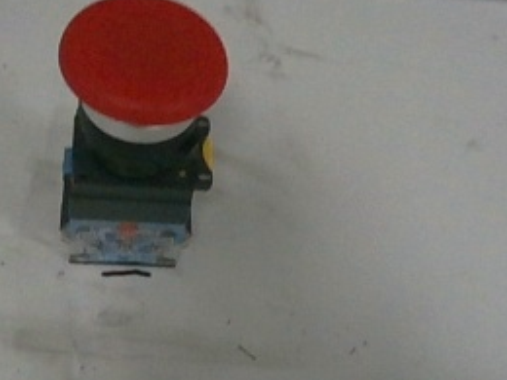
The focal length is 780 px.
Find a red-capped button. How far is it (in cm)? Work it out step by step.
Position in the image: (145, 63)
Edge pixels: (59, 60), (227, 60)
Apparent size = 227 - 59 = 168 px
Real size ≈ 3.7 cm
Distance from the camera = focal length * real size / apparent size = 780 * 3.7 / 168 = 17.2 cm
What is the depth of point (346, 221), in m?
0.253
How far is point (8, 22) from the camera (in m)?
0.271
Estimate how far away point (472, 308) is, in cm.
24.4
